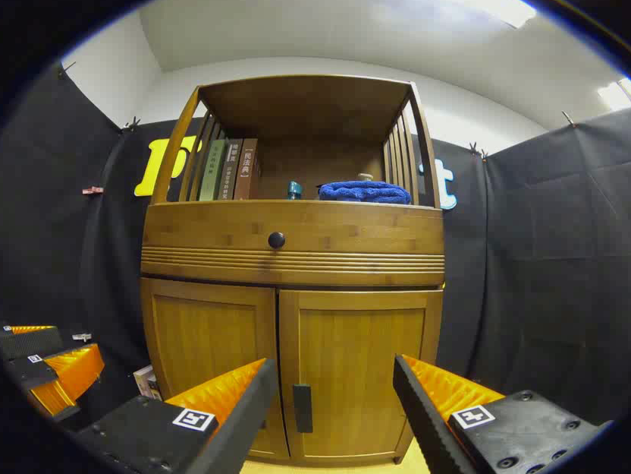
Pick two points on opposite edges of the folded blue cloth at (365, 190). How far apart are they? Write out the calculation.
True span ≈ 17.7 cm
Opposite edges: (318, 188), (409, 193)
Apparent span = √((409 − 318)² + (193 − 188)²) = 91 px
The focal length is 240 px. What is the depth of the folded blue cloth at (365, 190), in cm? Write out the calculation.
Depth = focal length × true span ÷ apparent span = 240 × 17.7 ÷ 91 = 46.7 cm
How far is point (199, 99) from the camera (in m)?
0.503
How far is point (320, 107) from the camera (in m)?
0.618
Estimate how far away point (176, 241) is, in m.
0.352
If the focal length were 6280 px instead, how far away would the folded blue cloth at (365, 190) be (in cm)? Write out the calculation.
Depth = focal length × true span ÷ apparent span = 6280 × 17.7 ÷ 91 = 1221.5 cm
